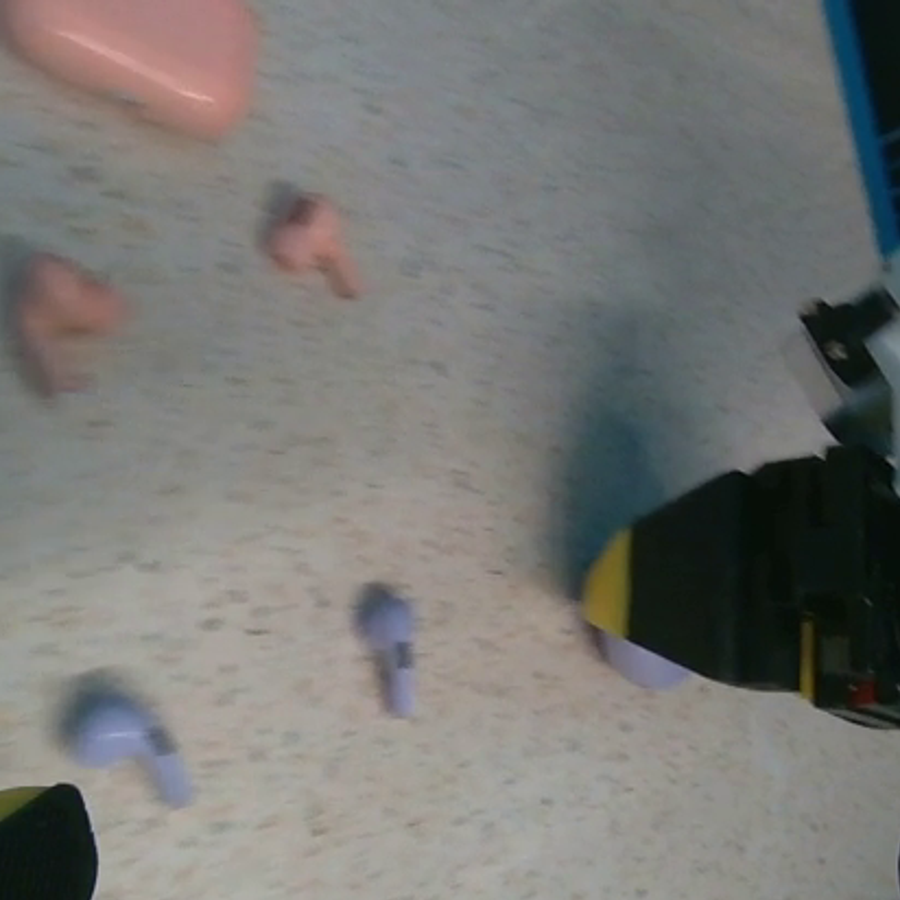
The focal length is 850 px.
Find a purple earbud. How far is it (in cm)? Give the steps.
Pixel: (108, 726)
Edges: (68, 707), (183, 760)
Apparent span = sqrt((183 - 68)^2 + (760 - 707)^2) = 127 px
True span ≈ 2.7 cm
Distance = focal length * true span / apparent span = 850 * 2.7 / 127 = 18.1 cm
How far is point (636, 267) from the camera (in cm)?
35.4
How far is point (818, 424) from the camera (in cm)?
44.4
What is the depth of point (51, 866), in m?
0.09
